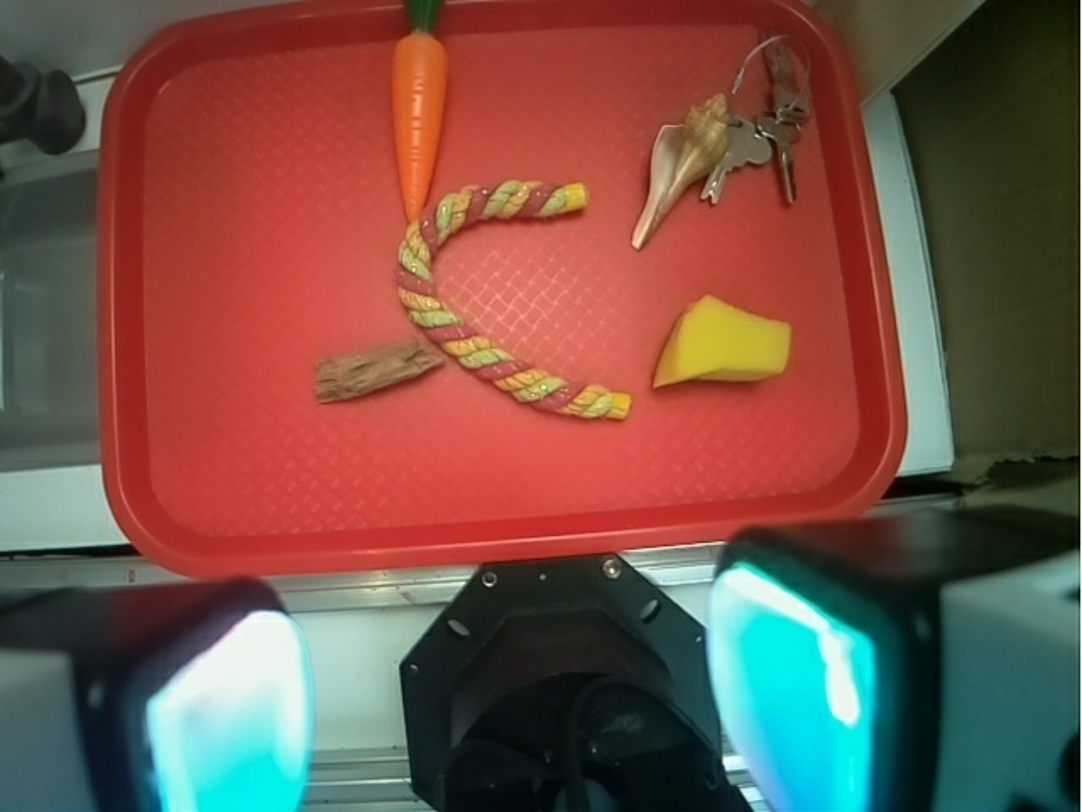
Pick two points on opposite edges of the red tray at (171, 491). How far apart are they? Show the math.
Physical size ~ 40.1 cm
Edge pixels: (99, 302), (881, 246)
Apparent size = sqrt((881 - 99)**2 + (302 - 246)**2) = 784 px
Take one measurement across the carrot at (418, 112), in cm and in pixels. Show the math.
Physical size ~ 2.6 cm
Edge pixels: (393, 112), (443, 112)
Apparent size = 443 - 393 = 50 px
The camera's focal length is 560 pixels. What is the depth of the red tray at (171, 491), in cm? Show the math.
Depth = focal length * physical size / apparent size = 560 * 40.1 / 784 = 28.6 cm
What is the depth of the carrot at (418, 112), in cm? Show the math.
Depth = focal length * physical size / apparent size = 560 * 2.6 / 50 = 29.1 cm
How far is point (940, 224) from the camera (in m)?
0.293
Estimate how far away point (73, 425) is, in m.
0.282
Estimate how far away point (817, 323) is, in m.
0.288
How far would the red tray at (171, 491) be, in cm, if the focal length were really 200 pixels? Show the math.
Depth = focal length * physical size / apparent size = 200 * 40.1 / 784 = 10.2 cm
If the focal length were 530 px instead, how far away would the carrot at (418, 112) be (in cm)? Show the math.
Depth = focal length * physical size / apparent size = 530 * 2.6 / 50 = 27.6 cm
